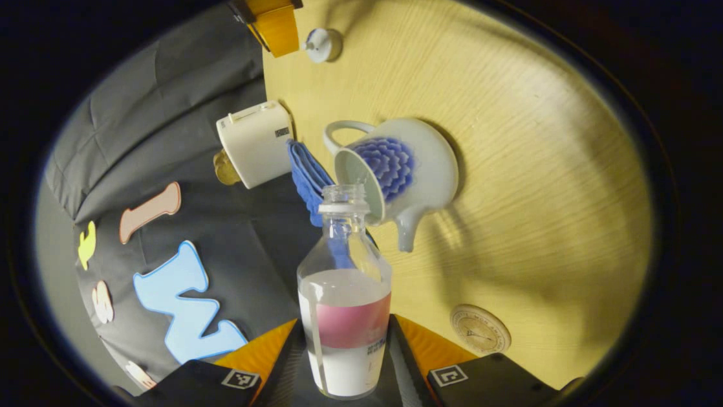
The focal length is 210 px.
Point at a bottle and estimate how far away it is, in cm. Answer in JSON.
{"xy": [343, 273], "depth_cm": 10.2}
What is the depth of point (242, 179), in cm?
48.8
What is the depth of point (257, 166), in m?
0.467
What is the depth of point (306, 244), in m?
0.520
